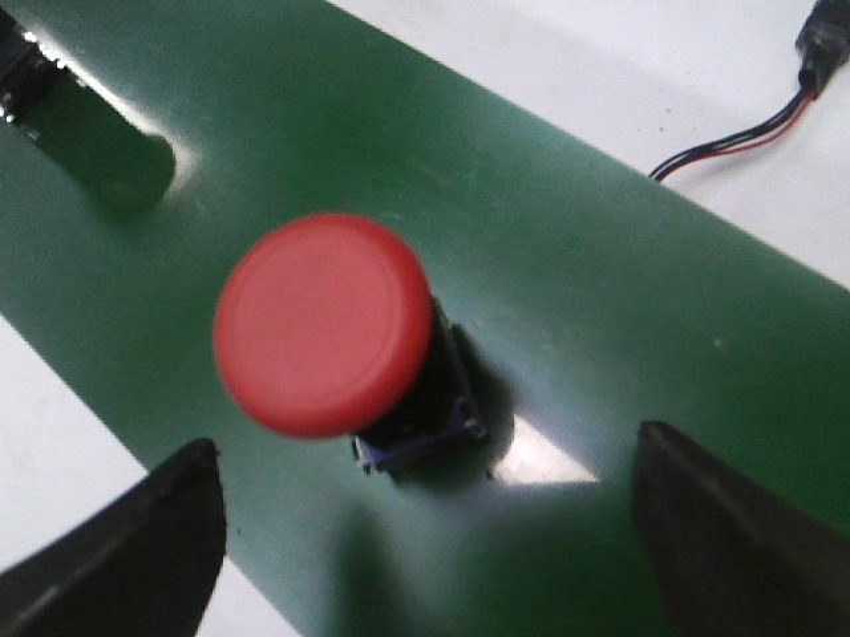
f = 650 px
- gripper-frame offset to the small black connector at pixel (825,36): 14.6 centimeters right, then 7.8 centimeters up, then 16.6 centimeters forward
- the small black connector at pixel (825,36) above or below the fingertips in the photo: above
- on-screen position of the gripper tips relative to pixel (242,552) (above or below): above
